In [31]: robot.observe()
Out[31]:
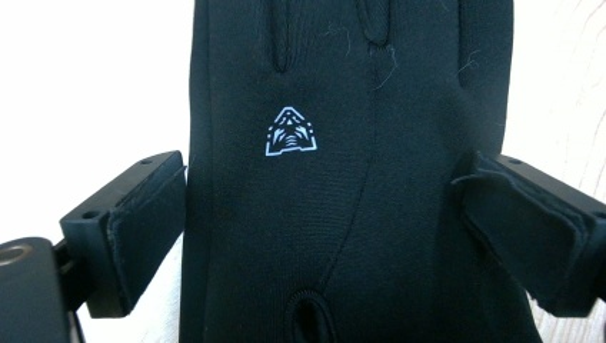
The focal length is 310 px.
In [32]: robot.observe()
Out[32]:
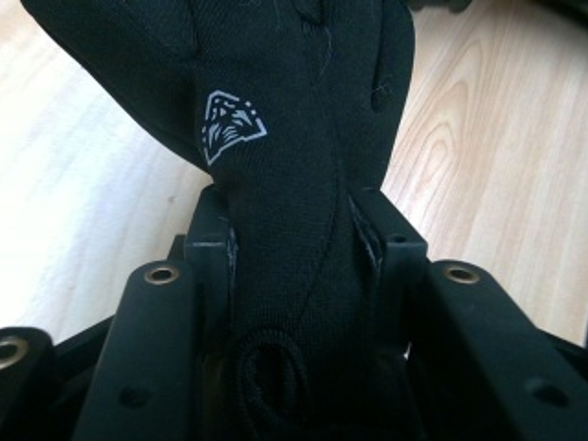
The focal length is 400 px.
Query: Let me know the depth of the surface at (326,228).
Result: around 0.086 m
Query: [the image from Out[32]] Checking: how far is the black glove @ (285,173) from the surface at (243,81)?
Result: around 0.024 m
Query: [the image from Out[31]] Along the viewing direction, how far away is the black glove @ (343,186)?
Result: around 0.092 m
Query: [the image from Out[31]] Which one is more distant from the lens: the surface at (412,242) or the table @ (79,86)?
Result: the table @ (79,86)
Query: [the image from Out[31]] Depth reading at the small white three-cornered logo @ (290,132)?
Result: around 0.097 m
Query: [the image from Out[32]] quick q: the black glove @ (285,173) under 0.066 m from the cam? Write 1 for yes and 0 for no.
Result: 0
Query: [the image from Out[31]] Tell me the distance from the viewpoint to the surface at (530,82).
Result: around 0.118 m
